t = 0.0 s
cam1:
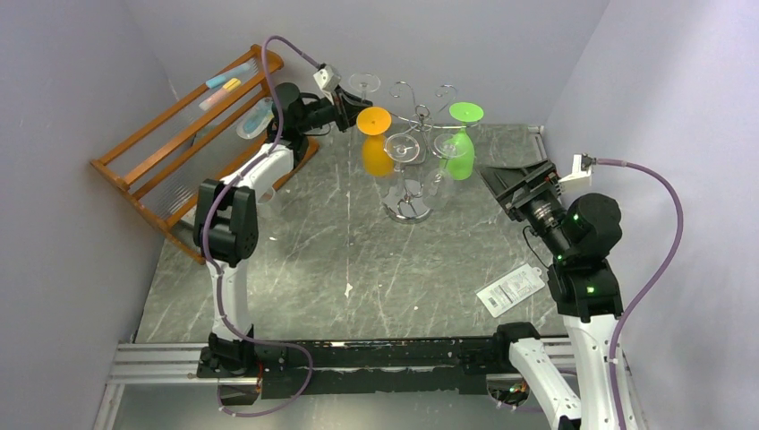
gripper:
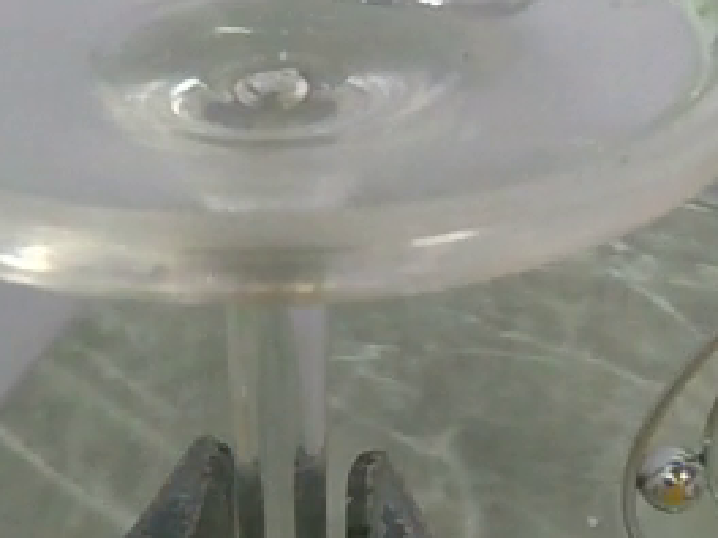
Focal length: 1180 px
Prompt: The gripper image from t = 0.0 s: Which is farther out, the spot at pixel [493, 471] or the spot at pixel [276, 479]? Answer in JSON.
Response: {"value": "spot at pixel [493, 471]"}

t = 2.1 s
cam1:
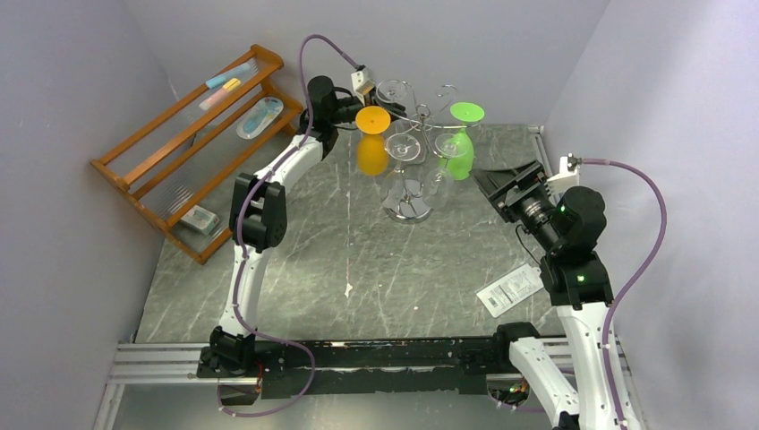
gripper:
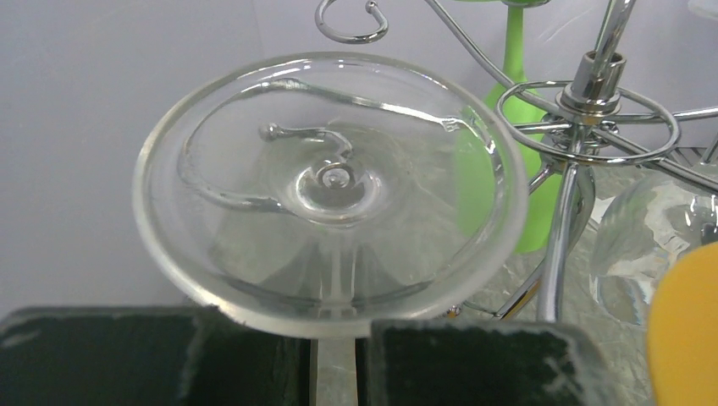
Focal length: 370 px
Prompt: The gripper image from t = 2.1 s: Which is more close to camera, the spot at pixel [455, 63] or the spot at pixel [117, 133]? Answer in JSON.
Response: {"value": "spot at pixel [117, 133]"}

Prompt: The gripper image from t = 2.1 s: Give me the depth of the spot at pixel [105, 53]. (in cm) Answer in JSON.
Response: {"value_cm": 31.0}

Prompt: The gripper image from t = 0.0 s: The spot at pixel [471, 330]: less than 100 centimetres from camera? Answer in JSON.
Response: {"value": true}

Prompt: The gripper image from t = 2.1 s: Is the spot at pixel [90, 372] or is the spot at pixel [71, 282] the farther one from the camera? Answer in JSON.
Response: {"value": "spot at pixel [71, 282]"}

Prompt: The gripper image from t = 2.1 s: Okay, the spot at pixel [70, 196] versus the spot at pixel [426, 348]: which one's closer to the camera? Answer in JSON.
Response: {"value": "spot at pixel [426, 348]"}

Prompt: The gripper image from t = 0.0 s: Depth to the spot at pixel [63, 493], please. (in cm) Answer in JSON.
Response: {"value_cm": 49.9}

